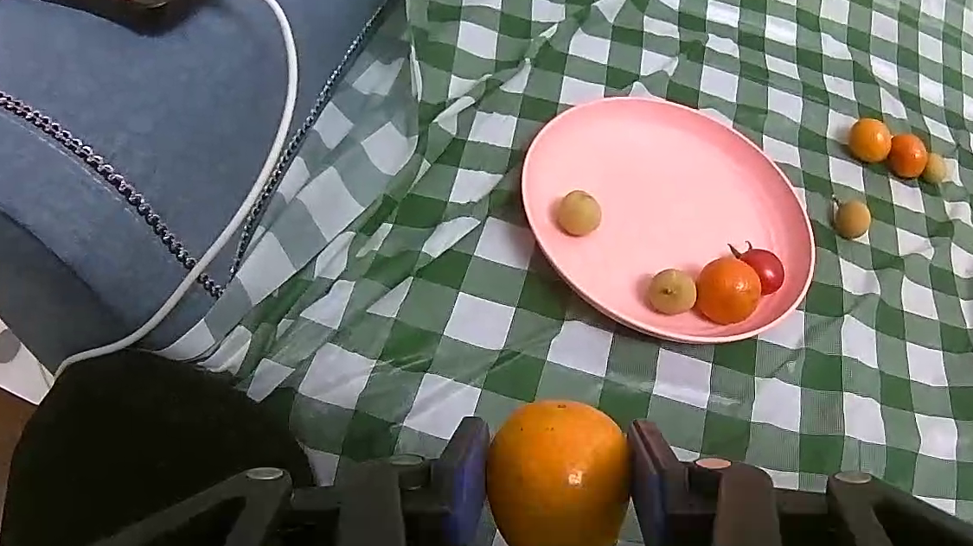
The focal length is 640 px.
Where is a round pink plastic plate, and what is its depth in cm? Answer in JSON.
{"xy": [676, 181], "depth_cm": 43.6}
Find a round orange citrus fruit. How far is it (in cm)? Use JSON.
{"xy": [557, 458], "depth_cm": 12.4}
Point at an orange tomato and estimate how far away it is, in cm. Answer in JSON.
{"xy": [907, 158], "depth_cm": 49.0}
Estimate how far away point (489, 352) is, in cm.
34.0
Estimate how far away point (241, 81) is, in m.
0.265
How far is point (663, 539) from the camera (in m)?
0.100
